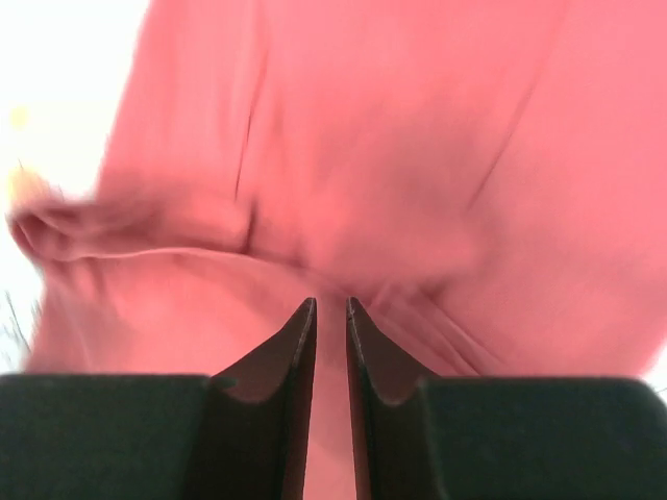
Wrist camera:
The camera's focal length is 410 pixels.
Operator: Pick the farther one: the surface at (612,290) or the surface at (66,393).
Robot: the surface at (612,290)
Operator: Work out whether the surface at (356,43) or the surface at (152,122) is the more distant one.
Robot: the surface at (152,122)
Operator: Measure the straight-line distance from the surface at (356,43) to the surface at (66,393).
Robot: 17.9 cm
Operator: Which is nearest the camera out of the surface at (137,159) and the surface at (363,233)?
Robot: the surface at (363,233)
